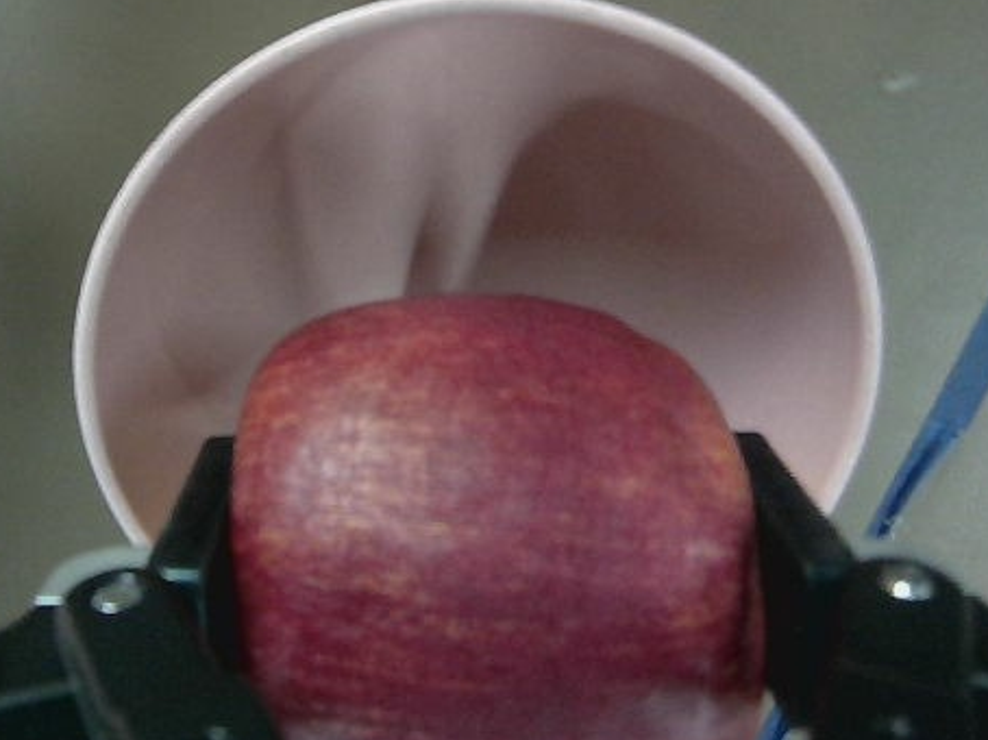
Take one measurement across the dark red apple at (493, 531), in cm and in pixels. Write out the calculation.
Physical size: about 6.6 cm
Edges: (229, 531), (756, 531)
Size in pixels = 756 - 229 = 527 px
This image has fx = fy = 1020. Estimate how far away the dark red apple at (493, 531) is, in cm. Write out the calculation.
Depth = focal length * physical size / size in pixels = 1020 * 6.6 / 527 = 12.8 cm
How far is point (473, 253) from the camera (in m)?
0.20
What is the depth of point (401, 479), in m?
0.12
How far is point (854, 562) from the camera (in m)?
0.12
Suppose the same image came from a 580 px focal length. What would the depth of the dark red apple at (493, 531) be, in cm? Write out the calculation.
Depth = focal length * physical size / size in pixels = 580 * 6.6 / 527 = 7.3 cm
